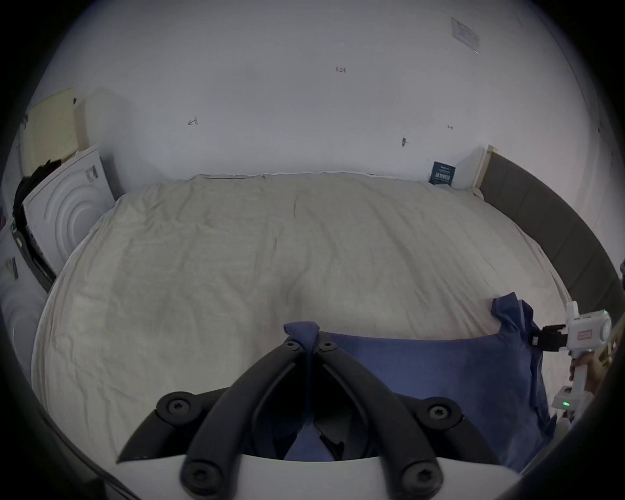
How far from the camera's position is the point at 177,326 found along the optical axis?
0.720ft

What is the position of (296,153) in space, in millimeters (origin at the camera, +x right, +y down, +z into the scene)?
(-73, -431, 746)

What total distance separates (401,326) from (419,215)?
0.400 meters

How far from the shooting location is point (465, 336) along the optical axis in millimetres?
226

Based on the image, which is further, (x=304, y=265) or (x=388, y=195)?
(x=388, y=195)

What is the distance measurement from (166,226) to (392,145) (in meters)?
0.944

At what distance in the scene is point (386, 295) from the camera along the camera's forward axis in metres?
0.290

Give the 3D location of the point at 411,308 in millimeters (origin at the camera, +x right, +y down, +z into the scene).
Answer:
(165, 95, 272)

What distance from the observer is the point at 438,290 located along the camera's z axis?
0.981 feet

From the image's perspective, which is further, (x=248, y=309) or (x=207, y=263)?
(x=207, y=263)

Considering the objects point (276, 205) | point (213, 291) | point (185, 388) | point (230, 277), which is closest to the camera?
point (185, 388)

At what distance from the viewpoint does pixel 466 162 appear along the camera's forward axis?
2.513 ft

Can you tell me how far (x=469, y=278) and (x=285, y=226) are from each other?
44.7 centimetres

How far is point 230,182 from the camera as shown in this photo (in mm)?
629

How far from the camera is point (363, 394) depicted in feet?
0.171

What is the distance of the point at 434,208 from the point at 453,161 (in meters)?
0.537

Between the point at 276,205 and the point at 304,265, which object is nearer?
the point at 304,265

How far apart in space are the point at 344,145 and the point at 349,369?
2.799 feet

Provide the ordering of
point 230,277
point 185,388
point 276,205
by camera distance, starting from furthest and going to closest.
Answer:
point 276,205 → point 230,277 → point 185,388

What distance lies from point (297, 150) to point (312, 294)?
2.239 ft

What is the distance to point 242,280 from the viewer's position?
0.974 ft

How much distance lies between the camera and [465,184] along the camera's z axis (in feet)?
2.825

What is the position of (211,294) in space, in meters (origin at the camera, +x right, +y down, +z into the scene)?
(-0.166, 0.071, 0.270)
